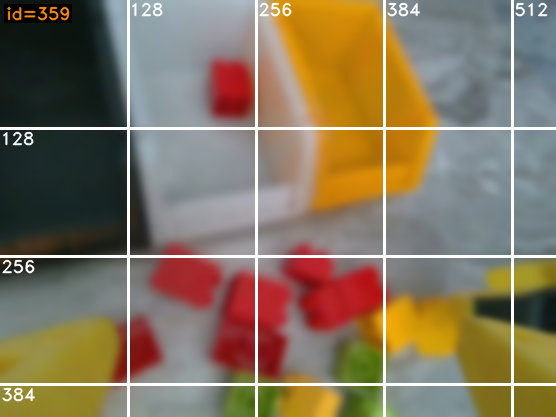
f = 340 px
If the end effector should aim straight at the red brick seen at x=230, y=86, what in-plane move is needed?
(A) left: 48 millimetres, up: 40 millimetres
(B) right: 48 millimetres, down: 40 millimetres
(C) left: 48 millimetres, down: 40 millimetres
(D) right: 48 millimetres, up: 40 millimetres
A
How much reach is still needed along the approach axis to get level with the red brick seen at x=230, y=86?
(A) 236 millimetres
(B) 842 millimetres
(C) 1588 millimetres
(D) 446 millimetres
A
